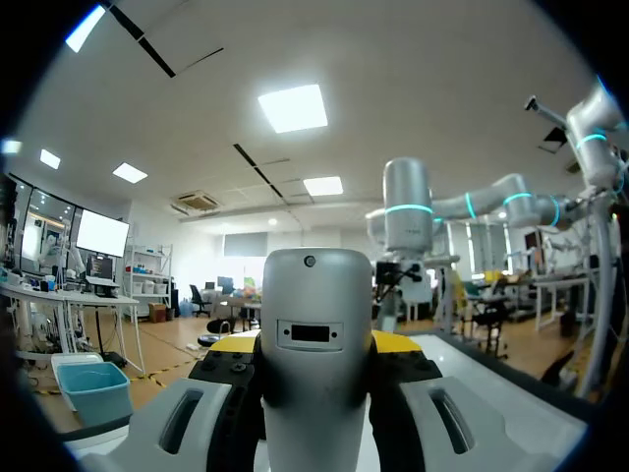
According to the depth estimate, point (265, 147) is 7.9 feet from the camera.
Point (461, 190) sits 10.9 feet from the camera.
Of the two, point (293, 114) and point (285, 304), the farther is point (293, 114).
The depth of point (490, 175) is 8.7 feet.
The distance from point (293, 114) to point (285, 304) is 7.2 feet.
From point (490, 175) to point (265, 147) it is 12.4 feet.
